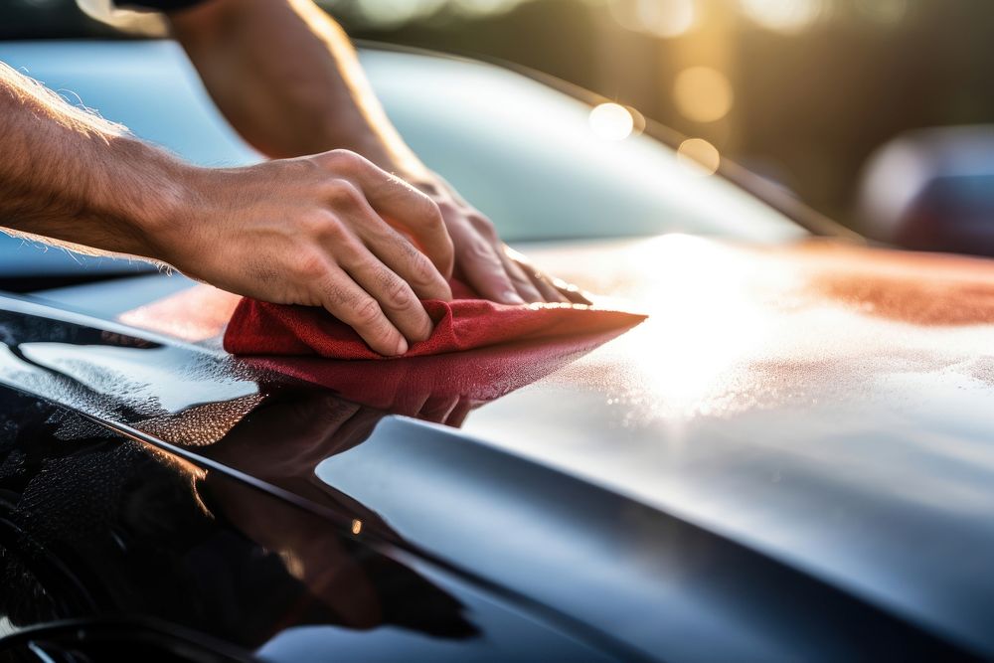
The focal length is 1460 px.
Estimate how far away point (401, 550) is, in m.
0.653
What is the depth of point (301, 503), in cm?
68.5
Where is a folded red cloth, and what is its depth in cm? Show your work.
Location: (445, 335)
Endpoints: (225, 335), (642, 317)
Size in pixels = sqrt((642 - 225)**2 + (335 - 317)**2) = 417 px
Actual size ~ 25.0 cm
Depth = focal length * actual size / size in pixels = 1460 * 25.0 / 417 = 87.5 cm
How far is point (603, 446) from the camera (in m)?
0.710
